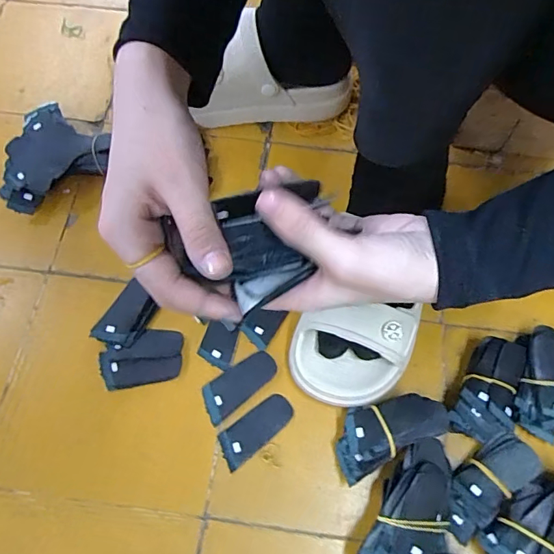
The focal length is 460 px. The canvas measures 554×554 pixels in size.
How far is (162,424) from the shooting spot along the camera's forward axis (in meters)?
0.413

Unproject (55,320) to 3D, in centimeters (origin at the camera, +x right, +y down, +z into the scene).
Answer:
(-21.8, 4.3, 45.0)

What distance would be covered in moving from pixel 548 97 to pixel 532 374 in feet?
0.759

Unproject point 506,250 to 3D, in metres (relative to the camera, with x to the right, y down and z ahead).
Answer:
(0.119, -0.014, 0.237)

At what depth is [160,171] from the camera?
225mm

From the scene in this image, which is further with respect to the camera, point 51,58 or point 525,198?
point 51,58

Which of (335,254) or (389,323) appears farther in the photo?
(389,323)

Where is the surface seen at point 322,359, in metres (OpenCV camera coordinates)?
(0.040, 0.072, 0.401)

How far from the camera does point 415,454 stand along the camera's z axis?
380mm

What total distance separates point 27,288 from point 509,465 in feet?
1.553

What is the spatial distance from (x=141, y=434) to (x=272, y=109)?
14.69 inches

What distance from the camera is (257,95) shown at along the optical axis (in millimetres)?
502

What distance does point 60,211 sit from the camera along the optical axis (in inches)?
19.38

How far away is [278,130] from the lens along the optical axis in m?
0.545

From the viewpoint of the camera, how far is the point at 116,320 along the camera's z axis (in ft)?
1.431

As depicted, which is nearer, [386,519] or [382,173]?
[386,519]

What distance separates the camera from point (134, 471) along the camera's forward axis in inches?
15.58

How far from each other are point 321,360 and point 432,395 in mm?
114

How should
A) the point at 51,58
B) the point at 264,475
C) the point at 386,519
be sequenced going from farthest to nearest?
the point at 51,58, the point at 264,475, the point at 386,519

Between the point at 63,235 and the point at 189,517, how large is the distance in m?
0.306

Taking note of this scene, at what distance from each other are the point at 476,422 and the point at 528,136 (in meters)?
0.319

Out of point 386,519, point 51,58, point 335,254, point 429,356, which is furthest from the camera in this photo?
point 51,58

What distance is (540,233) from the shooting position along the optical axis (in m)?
0.236
